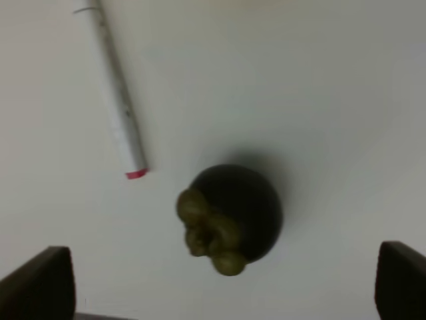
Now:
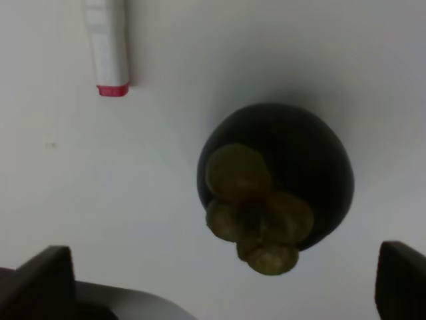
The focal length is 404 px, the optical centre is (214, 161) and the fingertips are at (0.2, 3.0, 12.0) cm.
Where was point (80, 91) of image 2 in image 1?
[118, 179]
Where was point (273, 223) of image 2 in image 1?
[217, 235]
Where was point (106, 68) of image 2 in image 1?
[128, 161]
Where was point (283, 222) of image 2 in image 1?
[219, 231]
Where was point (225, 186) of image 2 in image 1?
[183, 214]
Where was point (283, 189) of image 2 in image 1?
[221, 211]
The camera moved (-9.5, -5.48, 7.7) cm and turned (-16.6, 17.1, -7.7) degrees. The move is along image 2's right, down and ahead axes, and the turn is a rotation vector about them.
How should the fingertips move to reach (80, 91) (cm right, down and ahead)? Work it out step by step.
Same point in image 1: (118, 179)
Lens distortion: small
Without the rotation = (118, 179) rotated by (16.6, -17.1, 7.7) degrees = (-24, 29)
Shift in x = -24 − 80 = -104 px
Pixels from centre = -24 − 214 = -238 px
Depth = (focal length × move right − pixels from centre × move ahead) ÷ shift = (404 × (-9.5) − (-238) × 7.7) ÷ (-104) = (-3838 − (-1832.6)) ÷ (-104) = -2005.4 ÷ (-104) = 19.3 cm
Right of the camera = (x − centre x) × depth ÷ focal length = (80 − 214) × 19.3 ÷ 404 = -6.4 cm
Down from the camera = (y − centre y) × depth ÷ focal length = (91 − 161) × 19.3 ÷ 404 = -3.3 cm
From the fingertips = (right, down, depth) − fingertips = (-6.4, -3.3, 19.3) − (0.2, 3.0, 12.0) = (-6.6, -6.3, 7.3) cm
Between the fingers? no
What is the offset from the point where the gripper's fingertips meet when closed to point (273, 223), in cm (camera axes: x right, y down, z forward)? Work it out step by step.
Same point in image 1: (217, 235)
Lens distortion: small
Without the rotation = (217, 235) rotated by (16.6, -17.1, 7.7) degrees = (91, 108)
Shift in x = 91 − 273 = -182 px
Pixels from centre = 91 − 214 = -123 px
Depth = (focal length × move right − pixels from centre × move ahead) ÷ shift = (404 × (-9.5) − (-123) × 7.7) ÷ (-182) = (-3838 − (-947.1)) ÷ (-182) = -2890.9 ÷ (-182) = 15.9 cm
Right of the camera = (x − centre x) × depth ÷ focal length = (273 − 214) × 15.9 ÷ 404 = 2.3 cm
Down from the camera = (y − centre y) × depth ÷ focal length = (223 − 161) × 15.9 ÷ 404 = 2.4 cm
From the fingertips = (right, down, depth) − fingertips = (2.3, 2.4, 15.9) − (0.2, 3.0, 12.0) = (2.1, -0.6, 3.9) cm
Between the fingers? no
